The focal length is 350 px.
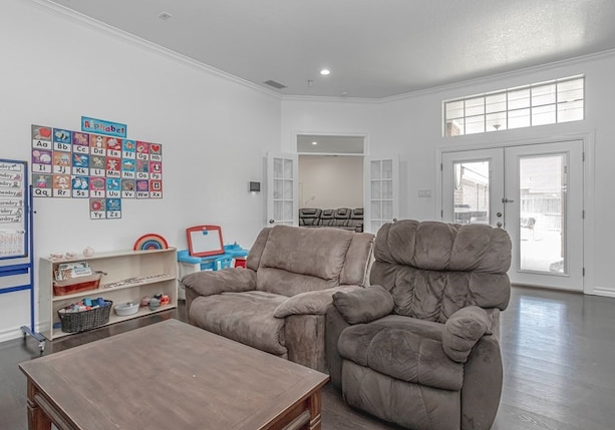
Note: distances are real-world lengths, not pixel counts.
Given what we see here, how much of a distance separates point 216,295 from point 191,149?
8.03 feet

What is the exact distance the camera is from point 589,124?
173 inches

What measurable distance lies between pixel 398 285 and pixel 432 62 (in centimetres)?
347

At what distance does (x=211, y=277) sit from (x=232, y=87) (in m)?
3.31

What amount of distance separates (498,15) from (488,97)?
81.1 inches

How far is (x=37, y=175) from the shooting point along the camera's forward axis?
10.4ft

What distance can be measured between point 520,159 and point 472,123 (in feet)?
3.00

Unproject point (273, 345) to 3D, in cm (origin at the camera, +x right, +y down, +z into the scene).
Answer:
(-21, 80, 212)

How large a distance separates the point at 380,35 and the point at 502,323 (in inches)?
129

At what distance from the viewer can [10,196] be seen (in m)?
2.96

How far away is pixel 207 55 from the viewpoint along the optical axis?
14.3 ft

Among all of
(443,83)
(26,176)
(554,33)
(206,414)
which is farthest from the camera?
(443,83)

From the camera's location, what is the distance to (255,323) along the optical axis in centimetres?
219

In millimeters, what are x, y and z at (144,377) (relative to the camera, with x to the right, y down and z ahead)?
(-640, 641, 1378)

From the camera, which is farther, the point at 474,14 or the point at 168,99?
the point at 168,99

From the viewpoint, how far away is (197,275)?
2782mm

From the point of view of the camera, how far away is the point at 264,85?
17.8 ft

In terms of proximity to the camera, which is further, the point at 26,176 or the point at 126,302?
the point at 126,302

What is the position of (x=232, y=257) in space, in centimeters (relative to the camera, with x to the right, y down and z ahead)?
(-99, 55, 458)

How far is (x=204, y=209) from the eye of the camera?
185 inches

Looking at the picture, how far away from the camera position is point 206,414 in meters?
1.13

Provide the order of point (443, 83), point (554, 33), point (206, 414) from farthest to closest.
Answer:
point (443, 83)
point (554, 33)
point (206, 414)

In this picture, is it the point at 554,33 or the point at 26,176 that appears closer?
the point at 26,176
